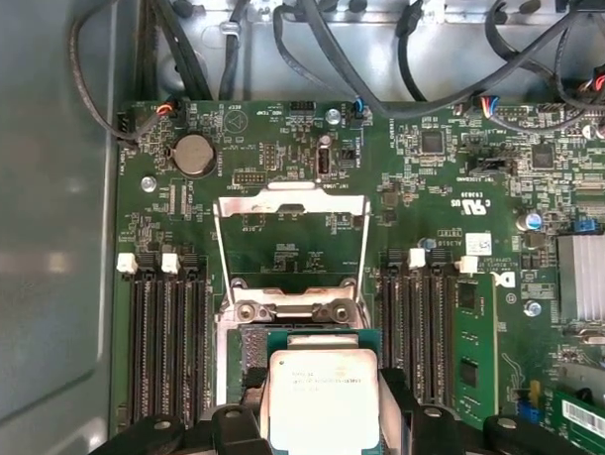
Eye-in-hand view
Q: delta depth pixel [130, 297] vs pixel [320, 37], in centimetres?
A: 4.2
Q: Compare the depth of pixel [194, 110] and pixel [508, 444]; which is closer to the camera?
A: pixel [508, 444]
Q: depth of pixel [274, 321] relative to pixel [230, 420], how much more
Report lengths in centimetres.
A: 8.7
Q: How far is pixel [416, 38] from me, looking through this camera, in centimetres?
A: 22.2
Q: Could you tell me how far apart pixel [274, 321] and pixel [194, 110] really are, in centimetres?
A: 11.6
